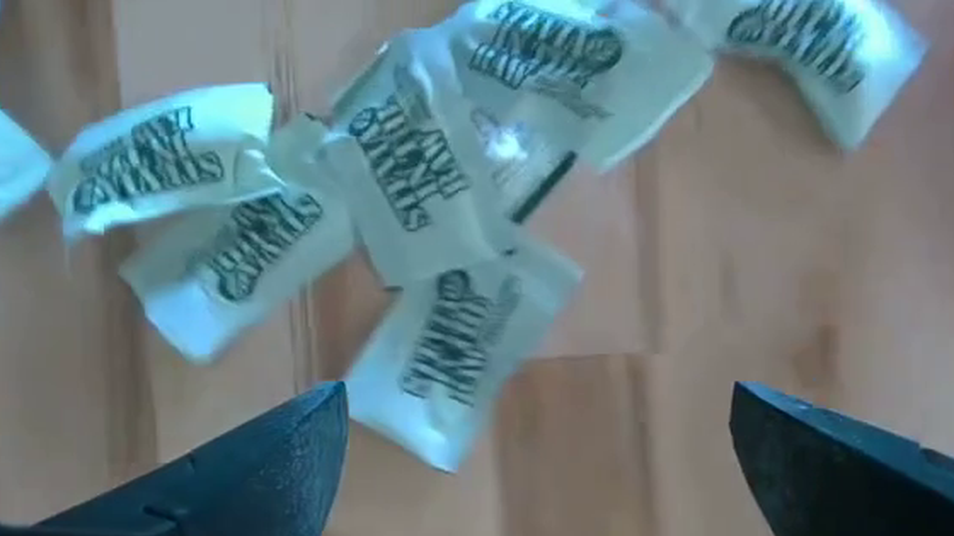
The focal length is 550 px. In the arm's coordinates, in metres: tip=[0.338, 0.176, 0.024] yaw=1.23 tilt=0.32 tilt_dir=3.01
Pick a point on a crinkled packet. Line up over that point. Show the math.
Crinkled packet: pixel (469, 320)
Where the gripper would land: (544, 377)
Error right in the image ~ -0.018 m
Error up in the image ~ 0.015 m
Image right, in the arm's axes = (cos(yaw), sin(yaw)) = (cos(1.23), sin(1.23)) = (0.334, 0.942)
Image up, in the arm's axes = (-sin(yaw), cos(yaw)) = (-0.942, 0.334)
Move = error right * image right + error up * image up = -0.018 * (0.334, 0.942) + 0.015 * (-0.942, 0.334) = (-0.020, -0.012) m
Goal = tip + move = (0.338, 0.176) + (-0.020, -0.012) = (0.318, 0.164) m
Length of the move = sqrt((-0.020)**2 + (-0.012)**2) = 0.023 m
Already lined up (within 0.02 m)? 0.023 >= 0.02, so no
